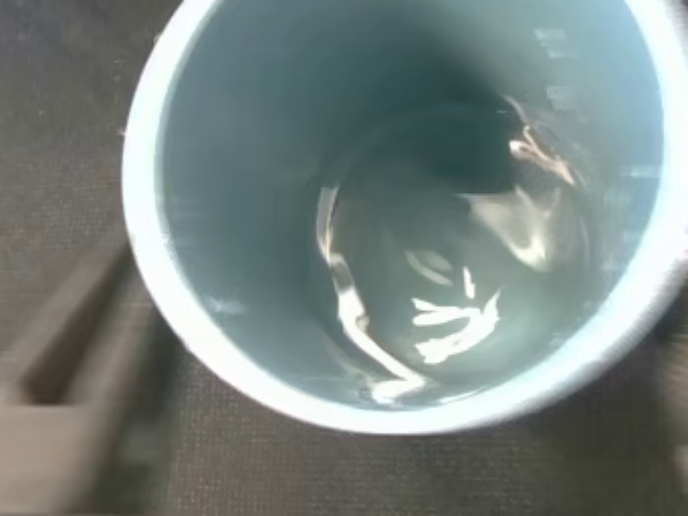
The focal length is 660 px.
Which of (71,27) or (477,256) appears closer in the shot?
(477,256)

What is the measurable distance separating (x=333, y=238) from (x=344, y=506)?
0.239ft

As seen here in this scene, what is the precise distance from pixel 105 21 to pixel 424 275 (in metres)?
0.143

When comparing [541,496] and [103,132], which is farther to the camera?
[103,132]

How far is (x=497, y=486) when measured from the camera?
0.545 ft

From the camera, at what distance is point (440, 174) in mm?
150

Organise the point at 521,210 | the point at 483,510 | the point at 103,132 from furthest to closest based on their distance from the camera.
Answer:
the point at 103,132 > the point at 483,510 > the point at 521,210

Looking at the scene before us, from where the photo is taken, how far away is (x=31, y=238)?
20.8cm

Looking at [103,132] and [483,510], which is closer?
[483,510]

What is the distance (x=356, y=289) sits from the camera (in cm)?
15.1

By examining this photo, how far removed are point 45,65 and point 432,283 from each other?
155mm

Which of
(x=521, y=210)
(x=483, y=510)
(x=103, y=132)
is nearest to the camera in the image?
(x=521, y=210)

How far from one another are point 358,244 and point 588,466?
3.15 inches

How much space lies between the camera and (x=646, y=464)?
0.159 metres

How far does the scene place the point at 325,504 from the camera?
0.175 m

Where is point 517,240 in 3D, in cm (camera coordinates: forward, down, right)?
(14.4, -0.4, 3.8)

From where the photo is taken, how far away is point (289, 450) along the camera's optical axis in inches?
7.07

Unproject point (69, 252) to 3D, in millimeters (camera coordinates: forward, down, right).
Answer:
(204, -2, -84)

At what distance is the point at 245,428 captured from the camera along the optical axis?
183mm

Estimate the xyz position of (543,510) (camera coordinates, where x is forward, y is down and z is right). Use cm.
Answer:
(16.3, 6.3, 5.0)

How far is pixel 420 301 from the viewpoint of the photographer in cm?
14.8

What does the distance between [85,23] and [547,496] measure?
0.201 metres

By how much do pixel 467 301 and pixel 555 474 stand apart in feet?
0.179
